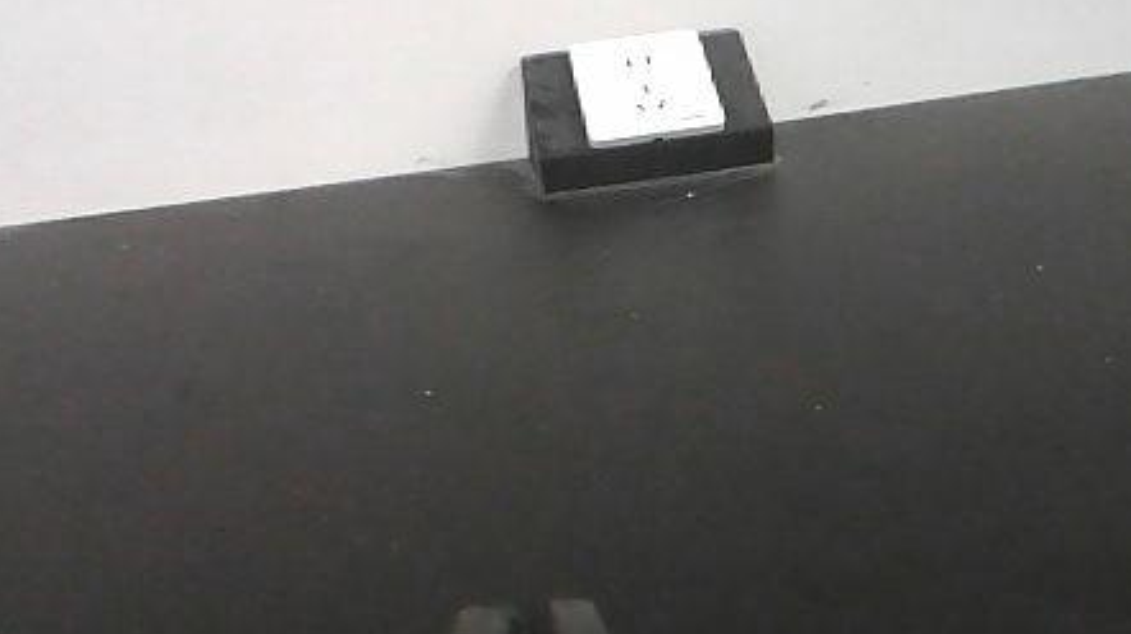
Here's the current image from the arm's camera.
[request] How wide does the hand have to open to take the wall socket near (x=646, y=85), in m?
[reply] 0.086 metres.
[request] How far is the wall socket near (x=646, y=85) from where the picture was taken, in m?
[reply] 0.808 metres.
